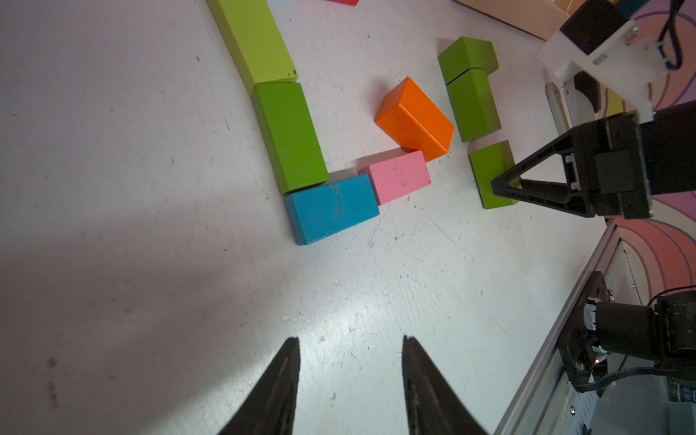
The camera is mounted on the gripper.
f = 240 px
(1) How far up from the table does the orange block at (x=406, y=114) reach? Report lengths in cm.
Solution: Roughly 2.9 cm.
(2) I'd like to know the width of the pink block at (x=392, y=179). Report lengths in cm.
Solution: Roughly 2.8 cm.
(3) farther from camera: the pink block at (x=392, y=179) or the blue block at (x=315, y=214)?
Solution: The pink block.
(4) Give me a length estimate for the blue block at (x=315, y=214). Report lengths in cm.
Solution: Roughly 6.0 cm.
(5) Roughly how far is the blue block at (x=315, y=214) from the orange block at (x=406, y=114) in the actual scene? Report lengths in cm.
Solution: Roughly 10.1 cm.
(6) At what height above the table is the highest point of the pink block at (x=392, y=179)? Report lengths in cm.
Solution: Roughly 1.5 cm.
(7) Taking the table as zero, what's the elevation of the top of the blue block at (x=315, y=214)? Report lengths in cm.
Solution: Roughly 1.5 cm.
